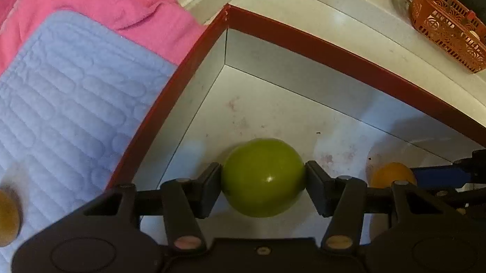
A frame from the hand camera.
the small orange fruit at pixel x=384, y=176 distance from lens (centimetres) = 17
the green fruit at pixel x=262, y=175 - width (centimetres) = 4
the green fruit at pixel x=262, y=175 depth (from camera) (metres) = 0.13
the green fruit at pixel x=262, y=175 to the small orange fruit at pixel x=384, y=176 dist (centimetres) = 10
